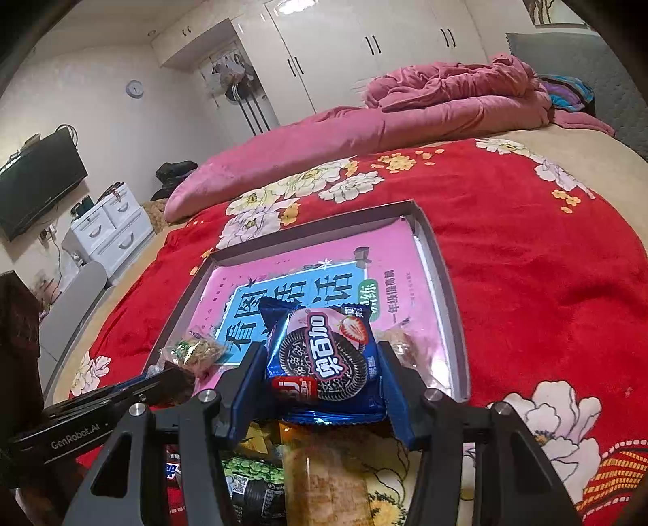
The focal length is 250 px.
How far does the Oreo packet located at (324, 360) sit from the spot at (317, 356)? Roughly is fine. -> about 4 millimeters
